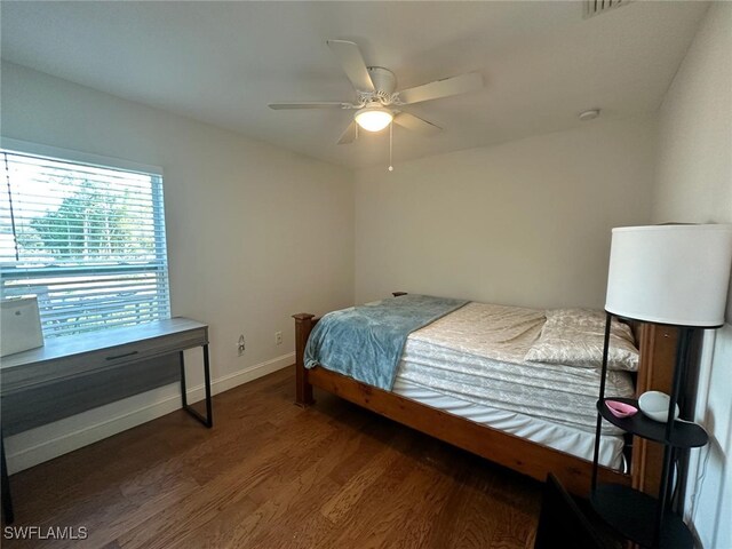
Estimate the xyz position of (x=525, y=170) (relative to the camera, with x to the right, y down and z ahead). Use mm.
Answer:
(1564, -1015, 2947)

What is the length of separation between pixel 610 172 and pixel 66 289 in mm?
4216

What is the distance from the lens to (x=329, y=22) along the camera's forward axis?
141 cm

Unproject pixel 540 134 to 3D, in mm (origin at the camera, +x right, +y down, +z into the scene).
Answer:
(1638, -1316, 2822)

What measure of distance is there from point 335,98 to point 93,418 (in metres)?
2.80

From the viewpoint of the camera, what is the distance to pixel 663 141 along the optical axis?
2145 millimetres

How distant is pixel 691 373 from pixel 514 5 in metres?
1.72

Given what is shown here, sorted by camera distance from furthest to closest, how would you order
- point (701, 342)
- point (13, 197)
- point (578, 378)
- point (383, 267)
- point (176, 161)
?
point (383, 267) → point (176, 161) → point (13, 197) → point (578, 378) → point (701, 342)

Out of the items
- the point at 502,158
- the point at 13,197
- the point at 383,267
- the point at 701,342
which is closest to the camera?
the point at 701,342

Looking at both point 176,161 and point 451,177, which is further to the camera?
point 451,177

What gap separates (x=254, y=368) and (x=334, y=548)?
2006 mm

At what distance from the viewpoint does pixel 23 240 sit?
1.79m

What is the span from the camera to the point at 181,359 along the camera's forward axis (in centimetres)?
251

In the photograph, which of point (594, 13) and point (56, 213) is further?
point (56, 213)

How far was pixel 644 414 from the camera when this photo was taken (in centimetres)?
113

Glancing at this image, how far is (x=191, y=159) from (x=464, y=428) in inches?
113

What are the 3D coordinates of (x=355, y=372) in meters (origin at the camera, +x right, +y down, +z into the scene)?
(-0.08, 0.71, 2.18)

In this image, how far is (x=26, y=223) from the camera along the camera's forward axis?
1791 millimetres

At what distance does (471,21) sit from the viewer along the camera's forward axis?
1.40 m

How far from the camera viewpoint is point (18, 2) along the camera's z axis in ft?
4.24

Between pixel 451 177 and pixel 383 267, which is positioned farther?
pixel 383 267

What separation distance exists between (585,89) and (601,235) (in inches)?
49.7

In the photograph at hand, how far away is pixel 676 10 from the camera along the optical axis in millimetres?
1321
